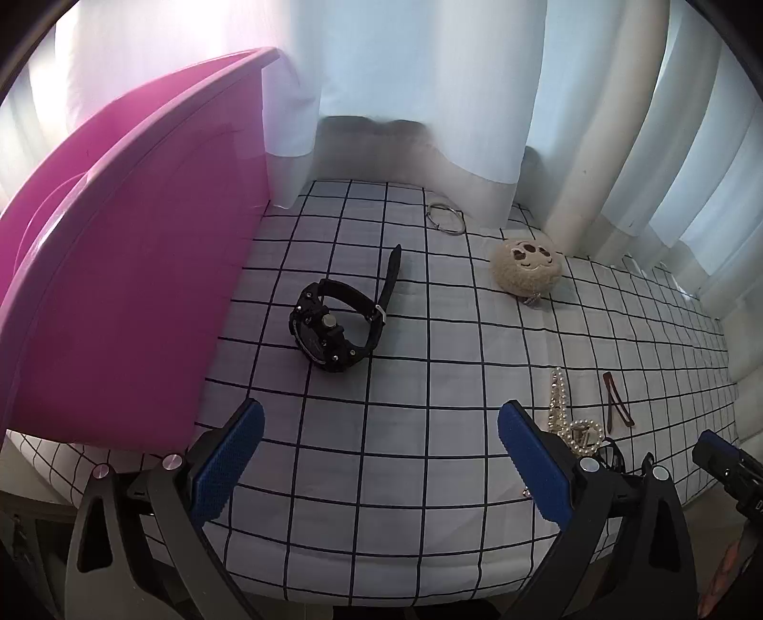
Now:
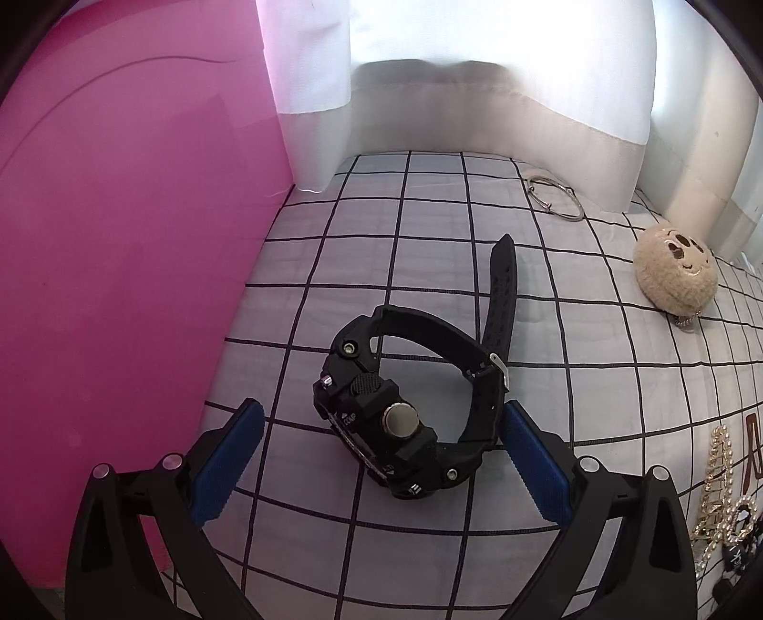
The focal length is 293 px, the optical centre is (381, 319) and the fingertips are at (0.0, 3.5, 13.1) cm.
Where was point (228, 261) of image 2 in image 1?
[234, 252]
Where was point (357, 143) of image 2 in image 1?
[315, 172]
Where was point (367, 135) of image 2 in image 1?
[322, 167]
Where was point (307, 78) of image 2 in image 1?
[289, 133]
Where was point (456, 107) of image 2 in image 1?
[387, 151]
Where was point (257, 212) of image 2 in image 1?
[247, 220]
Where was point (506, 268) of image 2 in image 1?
[395, 264]
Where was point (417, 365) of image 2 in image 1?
[342, 313]
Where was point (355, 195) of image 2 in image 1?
[311, 213]
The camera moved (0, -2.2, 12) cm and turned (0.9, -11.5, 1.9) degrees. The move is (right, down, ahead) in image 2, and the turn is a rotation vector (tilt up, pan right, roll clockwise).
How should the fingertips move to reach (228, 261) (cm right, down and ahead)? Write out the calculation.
Same point in image 1: (234, 252)
Lens distortion: too large to triangulate
Depth by eye ≈ 14.7 cm
Right of the camera ≈ -8.7 cm
Down from the camera ≈ -3.3 cm
Offset = (right, down, depth) - fingertips = (-8.7, -3.3, 14.7) - (0.0, 3.5, 13.1) = (-8.7, -6.8, 1.6) cm
Between the fingers? no
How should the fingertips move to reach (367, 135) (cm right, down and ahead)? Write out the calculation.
Same point in image 1: (322, 167)
Lens distortion: too large to triangulate
Depth by eye ≈ 22.9 cm
Right of the camera ≈ -1.3 cm
Down from the camera ≈ -16.8 cm
Offset = (right, down, depth) - fingertips = (-1.3, -16.8, 22.9) - (0.0, 3.5, 13.1) = (-1.3, -20.3, 9.8) cm
Between the fingers? no
